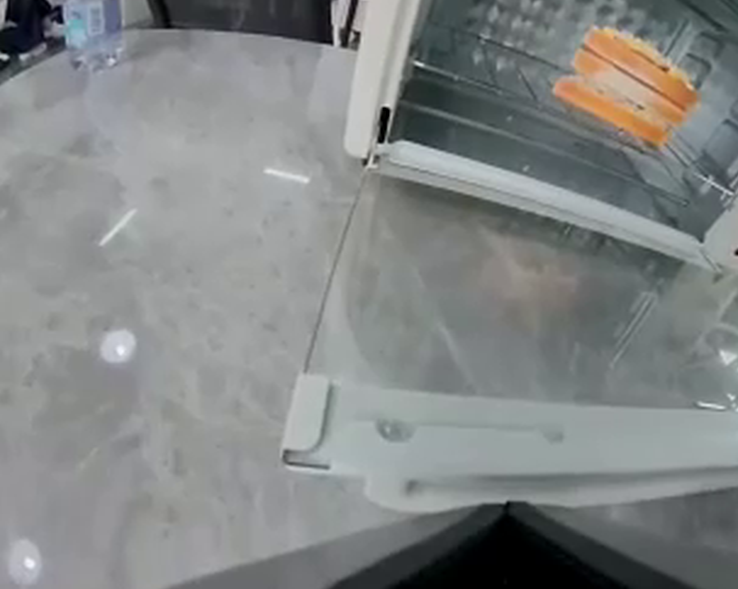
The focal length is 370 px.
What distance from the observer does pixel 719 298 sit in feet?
0.833

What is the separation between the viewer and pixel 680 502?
12.7 centimetres

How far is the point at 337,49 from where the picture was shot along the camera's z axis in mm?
531

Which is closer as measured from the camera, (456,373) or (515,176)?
(456,373)

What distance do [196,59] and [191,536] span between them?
52.0 centimetres

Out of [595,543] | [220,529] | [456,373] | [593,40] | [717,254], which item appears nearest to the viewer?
[595,543]

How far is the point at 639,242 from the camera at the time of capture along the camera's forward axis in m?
0.261

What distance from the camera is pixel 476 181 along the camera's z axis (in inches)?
10.22

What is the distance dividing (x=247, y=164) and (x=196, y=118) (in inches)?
4.01

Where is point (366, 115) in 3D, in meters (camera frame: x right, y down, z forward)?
(-0.006, -0.118, 0.238)

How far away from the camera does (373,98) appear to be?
22.9 cm

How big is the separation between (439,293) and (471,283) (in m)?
0.024

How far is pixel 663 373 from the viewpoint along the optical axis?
185 millimetres

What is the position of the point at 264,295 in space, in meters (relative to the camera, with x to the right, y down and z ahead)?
(-0.054, 0.000, 0.198)

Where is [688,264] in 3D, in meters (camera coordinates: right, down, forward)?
(0.326, -0.040, 0.285)

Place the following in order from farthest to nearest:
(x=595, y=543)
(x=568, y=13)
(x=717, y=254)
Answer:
1. (x=568, y=13)
2. (x=717, y=254)
3. (x=595, y=543)

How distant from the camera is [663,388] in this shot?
6.99 inches

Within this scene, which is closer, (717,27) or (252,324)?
(252,324)

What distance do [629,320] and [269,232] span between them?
0.252 m

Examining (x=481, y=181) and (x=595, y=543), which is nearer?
(x=595, y=543)

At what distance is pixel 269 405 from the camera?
0.157 metres

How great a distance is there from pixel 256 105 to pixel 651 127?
0.362 meters

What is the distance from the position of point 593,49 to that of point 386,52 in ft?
0.521
